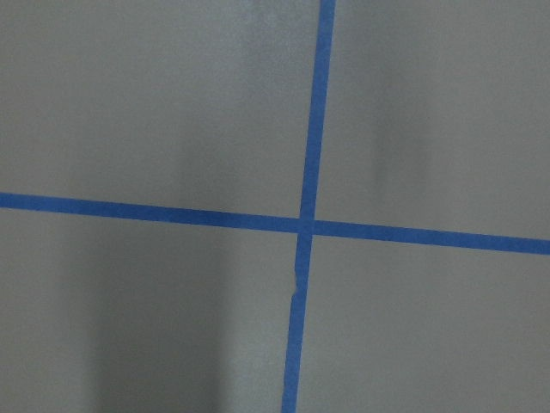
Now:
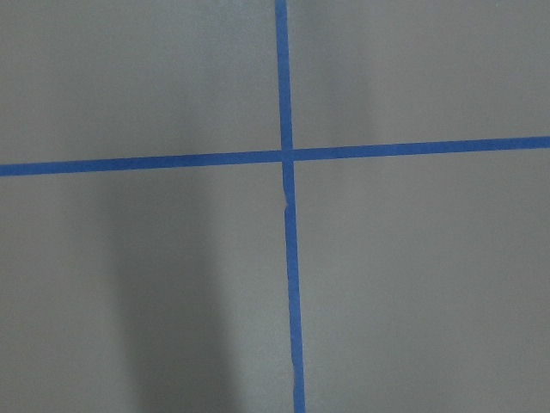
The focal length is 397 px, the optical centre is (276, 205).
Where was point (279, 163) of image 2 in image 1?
[294, 235]
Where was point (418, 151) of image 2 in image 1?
[475, 244]
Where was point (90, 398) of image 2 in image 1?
out of view
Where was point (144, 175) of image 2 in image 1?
[118, 227]
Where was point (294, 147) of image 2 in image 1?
[315, 217]
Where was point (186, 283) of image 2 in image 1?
[153, 372]
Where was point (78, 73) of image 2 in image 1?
[53, 85]
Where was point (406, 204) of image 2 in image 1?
[450, 310]
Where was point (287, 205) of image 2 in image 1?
[296, 290]
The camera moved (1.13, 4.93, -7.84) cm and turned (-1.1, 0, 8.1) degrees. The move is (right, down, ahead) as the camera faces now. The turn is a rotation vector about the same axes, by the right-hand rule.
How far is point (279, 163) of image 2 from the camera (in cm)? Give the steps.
Match in image 1: (294, 235)
Lens distortion: small
Corrected for the turn = (294, 235) rotated by (1.1, 0, -8.1) degrees = (297, 225)
Shift in y = 225 − 163 = 62 px
Pixels from centre = 225 − 205 = 20 px
Depth = (focal length × move down − pixels from centre × move ahead) / shift = (397 × 4.93 − 20 × (-7.84)) / 62 = (1957.21 − (-156.8)) / 62 = 2114.01 / 62 = 34.1 cm
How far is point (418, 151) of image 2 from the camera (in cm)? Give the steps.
Match in image 1: (475, 244)
Lens distortion: small
Corrected for the turn = (475, 244) rotated by (1.1, 0, -8.1) degrees = (478, 208)
Shift in x = 478 − 418 = 60 px
Pixels from centre = 478 − 276 = 202 px
Depth = (focal length × move right − pixels from centre × move ahead) / shift = (397 × 1.13 − 202 × (-7.84)) / 60 = (448.61 − (-1583.68)) / 60 = 2032.29 / 60 = 33.9 cm
